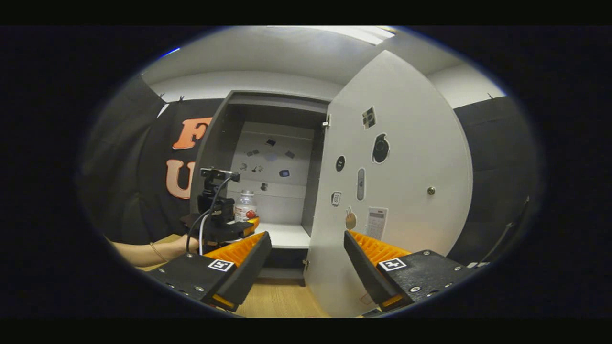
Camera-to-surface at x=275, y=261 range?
~56.9 cm
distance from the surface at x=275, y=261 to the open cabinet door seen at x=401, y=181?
~64.6 cm
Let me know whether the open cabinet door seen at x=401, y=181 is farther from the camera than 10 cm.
Yes
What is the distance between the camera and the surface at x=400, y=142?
~15.4 cm
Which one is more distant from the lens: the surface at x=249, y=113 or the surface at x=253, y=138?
The surface at x=253, y=138
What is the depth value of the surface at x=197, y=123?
~73.6 cm
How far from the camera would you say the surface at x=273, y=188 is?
~69.6 cm
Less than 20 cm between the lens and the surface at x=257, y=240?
Yes
